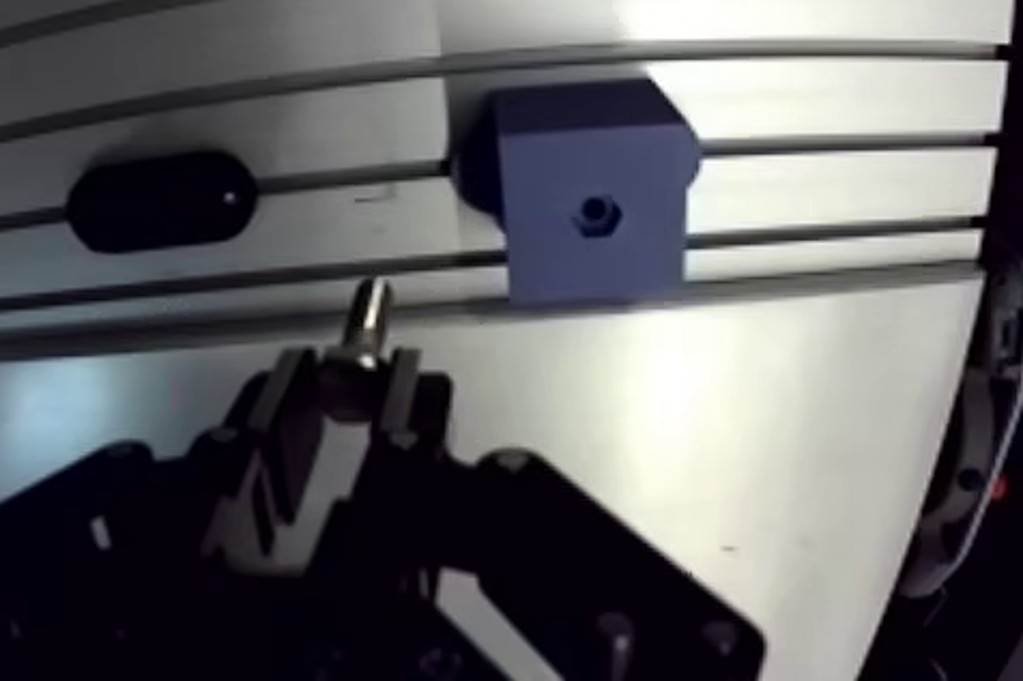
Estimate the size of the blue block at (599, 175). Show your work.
Actual size ≈ 9.4 cm
Endpoints: (593, 85), (609, 299)
Size in the image = sqrt((609 - 593)^2 + (299 - 85)^2) = 215 px
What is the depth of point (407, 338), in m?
0.42
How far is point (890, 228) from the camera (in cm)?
41.8
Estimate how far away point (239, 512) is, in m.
0.12
